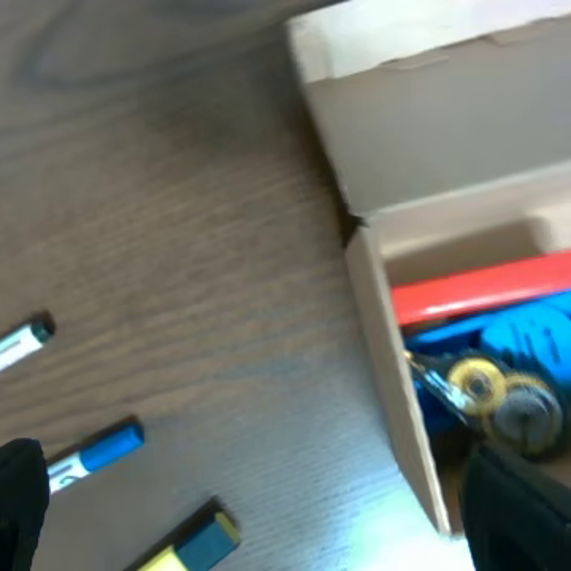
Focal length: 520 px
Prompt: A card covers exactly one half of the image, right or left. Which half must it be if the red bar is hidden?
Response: right

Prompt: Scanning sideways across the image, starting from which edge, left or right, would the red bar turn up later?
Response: left

